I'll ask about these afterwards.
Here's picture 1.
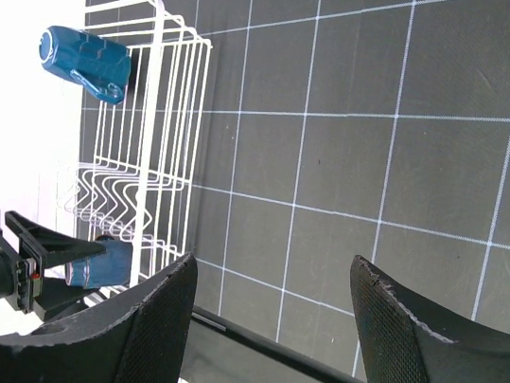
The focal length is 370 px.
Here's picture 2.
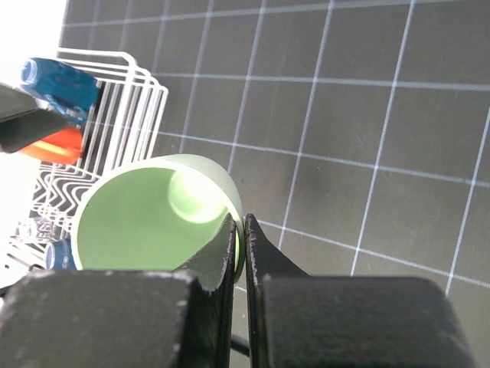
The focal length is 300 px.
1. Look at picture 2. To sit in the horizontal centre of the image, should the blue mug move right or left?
Right
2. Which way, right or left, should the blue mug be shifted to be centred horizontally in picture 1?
Right
